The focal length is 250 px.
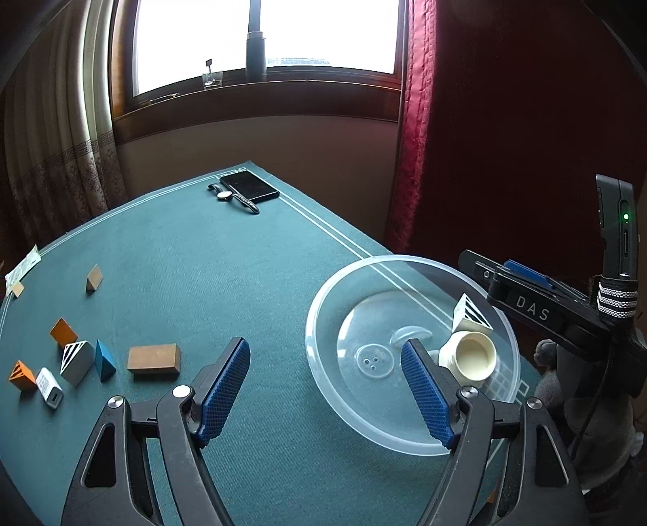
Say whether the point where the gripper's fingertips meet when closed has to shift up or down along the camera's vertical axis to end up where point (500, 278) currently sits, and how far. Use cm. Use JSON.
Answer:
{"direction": "up", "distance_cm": 3.2}

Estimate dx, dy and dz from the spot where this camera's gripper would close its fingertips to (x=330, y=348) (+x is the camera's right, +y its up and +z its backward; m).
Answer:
(0.006, -0.036, -0.098)

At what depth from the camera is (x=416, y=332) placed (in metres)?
0.246

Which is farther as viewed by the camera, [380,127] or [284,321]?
[380,127]

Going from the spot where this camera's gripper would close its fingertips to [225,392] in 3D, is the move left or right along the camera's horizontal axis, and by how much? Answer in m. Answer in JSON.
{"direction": "left", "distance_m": 0.038}

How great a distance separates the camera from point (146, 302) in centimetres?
25.3

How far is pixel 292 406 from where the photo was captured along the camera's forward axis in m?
0.189

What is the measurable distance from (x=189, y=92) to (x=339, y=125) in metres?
0.528

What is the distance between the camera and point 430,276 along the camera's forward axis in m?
0.299

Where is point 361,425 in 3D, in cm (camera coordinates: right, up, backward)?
(2.6, -10.6, -15.0)

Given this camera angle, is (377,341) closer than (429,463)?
No

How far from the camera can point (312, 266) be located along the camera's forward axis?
0.322m

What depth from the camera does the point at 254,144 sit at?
2.248 feet

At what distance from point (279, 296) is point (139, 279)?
0.209m

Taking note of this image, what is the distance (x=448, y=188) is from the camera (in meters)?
0.512

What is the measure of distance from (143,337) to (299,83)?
0.727m

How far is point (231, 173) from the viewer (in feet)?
1.824

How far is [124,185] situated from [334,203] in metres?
0.841

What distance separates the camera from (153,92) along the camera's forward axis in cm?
55.6

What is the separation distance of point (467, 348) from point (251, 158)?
76.9 cm

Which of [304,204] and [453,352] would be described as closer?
[453,352]

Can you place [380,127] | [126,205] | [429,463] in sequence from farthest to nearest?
[380,127], [126,205], [429,463]

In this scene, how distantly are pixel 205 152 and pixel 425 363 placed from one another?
0.852m

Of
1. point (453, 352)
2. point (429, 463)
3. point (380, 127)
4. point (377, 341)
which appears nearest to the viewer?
point (429, 463)

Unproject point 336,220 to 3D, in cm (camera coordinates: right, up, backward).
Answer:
(2.1, 8.9, -40.9)

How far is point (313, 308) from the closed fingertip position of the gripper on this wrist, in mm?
99

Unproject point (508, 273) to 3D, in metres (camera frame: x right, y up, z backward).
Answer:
(0.110, 0.000, -0.119)
